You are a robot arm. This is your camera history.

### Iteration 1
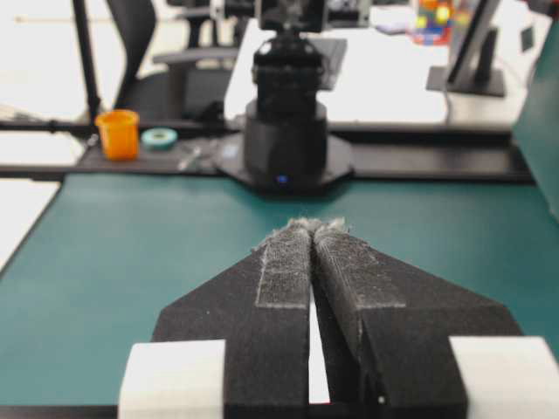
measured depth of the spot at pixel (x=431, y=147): 94 cm
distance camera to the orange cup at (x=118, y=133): 83 cm

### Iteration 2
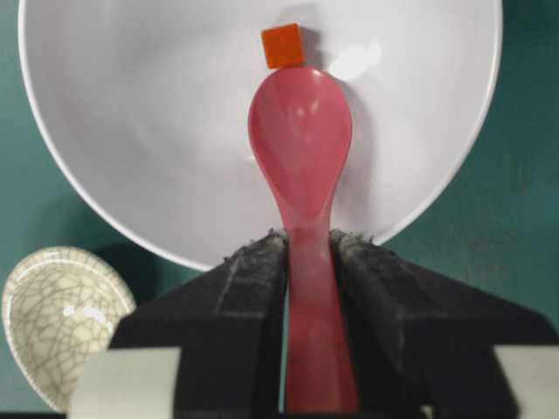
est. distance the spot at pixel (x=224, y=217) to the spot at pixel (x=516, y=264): 14 cm
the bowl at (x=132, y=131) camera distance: 22 cm
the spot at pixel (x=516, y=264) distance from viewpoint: 26 cm

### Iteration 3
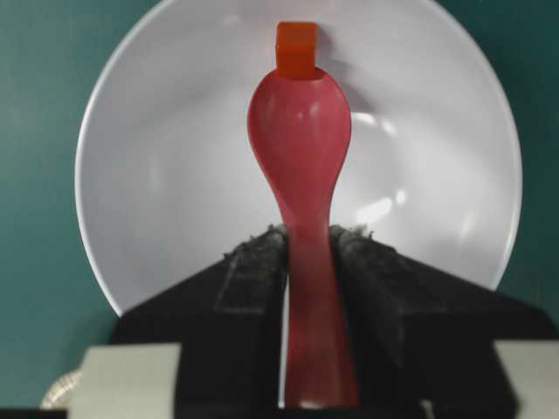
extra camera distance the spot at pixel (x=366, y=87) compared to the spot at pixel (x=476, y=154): 3 cm
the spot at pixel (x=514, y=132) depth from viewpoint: 19 cm
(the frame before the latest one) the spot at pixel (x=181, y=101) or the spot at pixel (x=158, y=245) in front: The spot at pixel (x=158, y=245)
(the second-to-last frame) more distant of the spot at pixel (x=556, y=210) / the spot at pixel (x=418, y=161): The spot at pixel (x=556, y=210)
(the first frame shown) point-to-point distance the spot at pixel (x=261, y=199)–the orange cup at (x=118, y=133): 24 cm
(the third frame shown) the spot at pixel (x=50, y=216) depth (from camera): 27 cm
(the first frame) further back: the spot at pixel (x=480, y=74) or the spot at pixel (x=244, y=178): The spot at pixel (x=480, y=74)
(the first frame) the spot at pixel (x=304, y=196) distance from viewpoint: 78 cm
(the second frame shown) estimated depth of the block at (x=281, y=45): 22 cm
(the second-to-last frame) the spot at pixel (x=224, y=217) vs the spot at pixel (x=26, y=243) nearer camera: The spot at pixel (x=224, y=217)
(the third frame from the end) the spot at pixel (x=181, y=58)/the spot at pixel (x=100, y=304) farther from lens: The spot at pixel (x=181, y=58)
